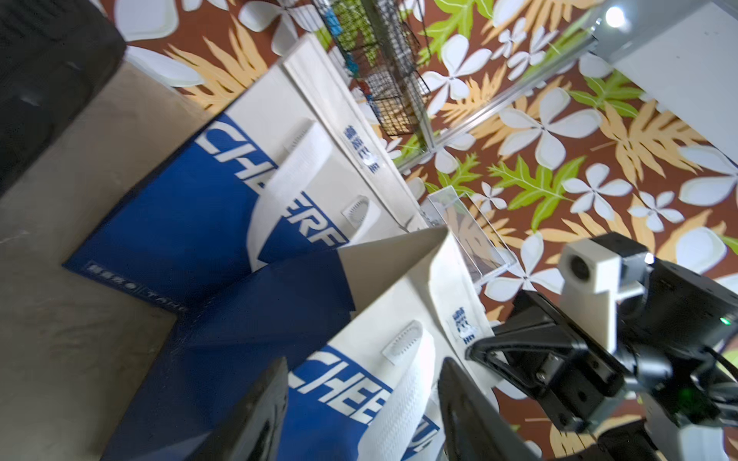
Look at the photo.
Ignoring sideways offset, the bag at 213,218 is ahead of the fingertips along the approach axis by 14 centimeters.
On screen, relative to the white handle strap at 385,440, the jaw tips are higher.
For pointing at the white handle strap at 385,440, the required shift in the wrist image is down.
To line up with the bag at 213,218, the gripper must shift left.
